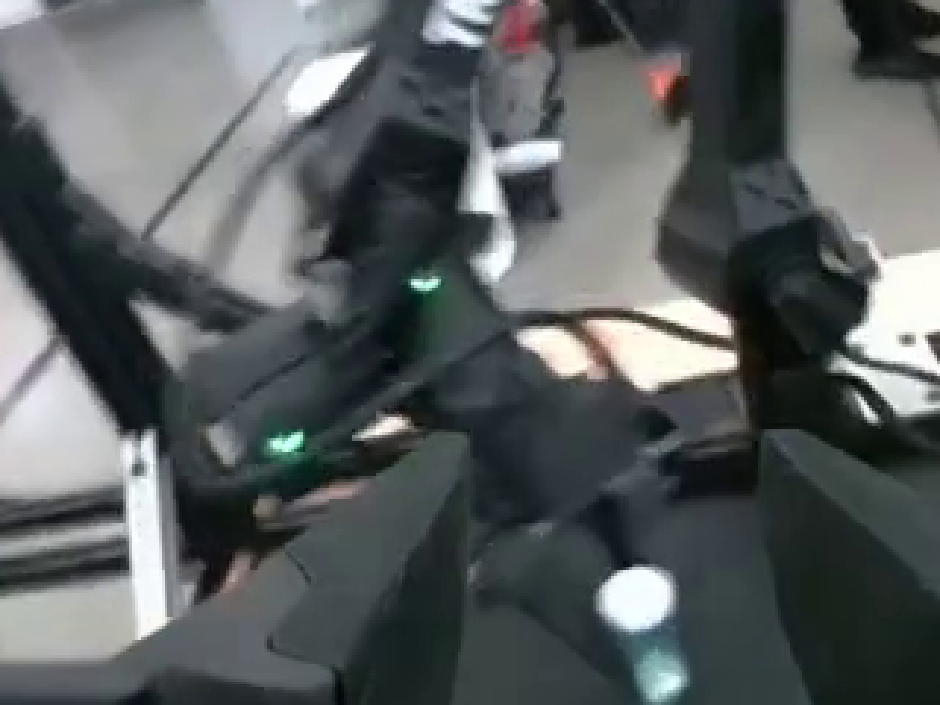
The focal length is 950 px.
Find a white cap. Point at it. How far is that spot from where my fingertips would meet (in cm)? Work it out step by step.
Where the fingertips would meet: at (615, 467), depth ≈ 10.9 cm
White cap: at (638, 597), depth ≈ 37.8 cm
Ahead = object depth - fingertip depth = 37.8 - 10.9 = 26.9 cm
Right of the fingertips ≈ 3.6 cm
Down from the fingertips ≈ 9.8 cm
Straight-line distance = √(ahead² + right² + down²) = √(26.9² + 3.6² + 9.8²) = 28.9 cm
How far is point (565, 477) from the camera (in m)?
0.361
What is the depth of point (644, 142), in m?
2.994
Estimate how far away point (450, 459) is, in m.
0.097
